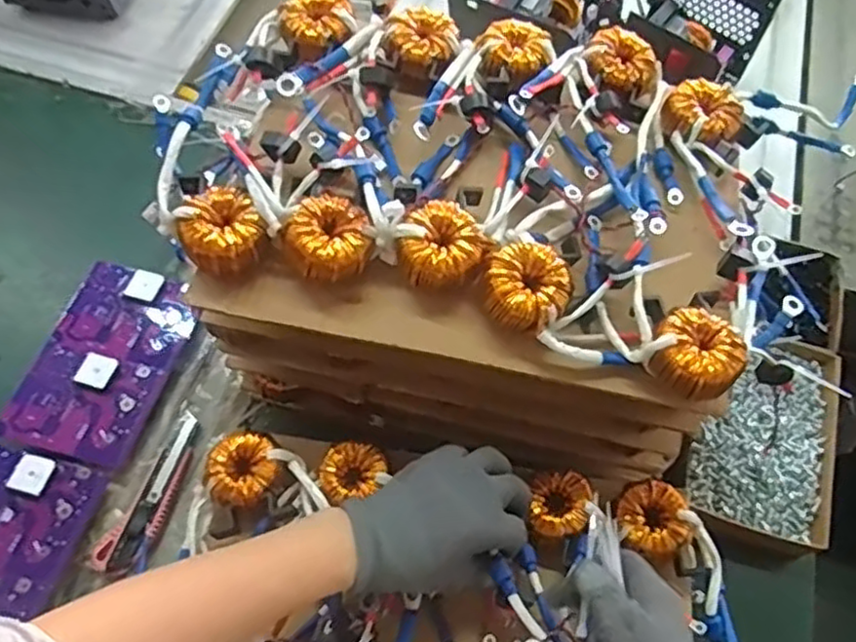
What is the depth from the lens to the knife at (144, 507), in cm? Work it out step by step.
Opposite edges: (199, 422), (96, 572)
True size across the view ≈ 16.9 cm
Apparent size = √((199 − 96)² + (572 − 422)²) = 182 px
Focal length ≈ 680 px
Depth = focal length × true size ÷ apparent size = 680 × 16.9 ÷ 182 = 63.1 cm
